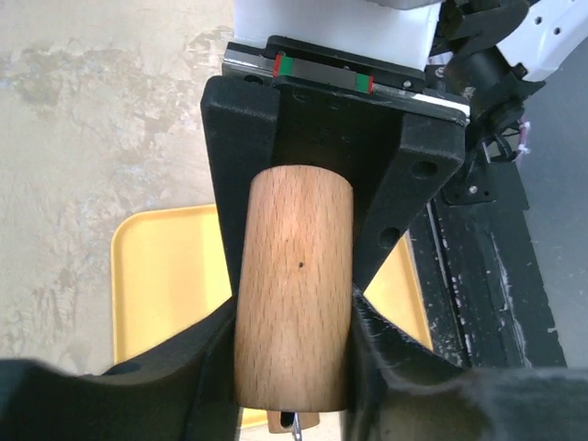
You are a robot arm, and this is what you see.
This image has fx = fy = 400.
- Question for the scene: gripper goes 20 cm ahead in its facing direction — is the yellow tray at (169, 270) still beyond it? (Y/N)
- N.
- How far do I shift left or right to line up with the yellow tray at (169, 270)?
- Close to 14.6 cm left.
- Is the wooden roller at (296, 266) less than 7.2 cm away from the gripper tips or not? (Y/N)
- Y.
